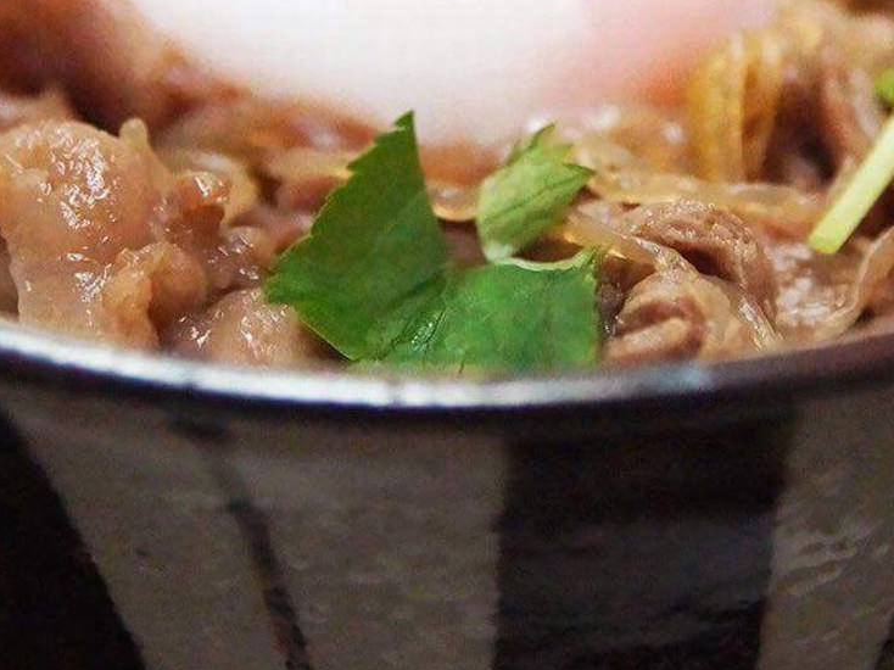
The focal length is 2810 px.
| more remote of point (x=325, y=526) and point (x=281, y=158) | point (x=281, y=158) |
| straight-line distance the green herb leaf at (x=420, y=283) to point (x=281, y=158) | 22 millimetres |
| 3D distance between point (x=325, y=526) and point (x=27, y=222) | 31 millimetres |
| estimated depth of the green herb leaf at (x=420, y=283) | 169 millimetres |
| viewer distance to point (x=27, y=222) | 170 millimetres |
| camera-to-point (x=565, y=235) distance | 172 millimetres |
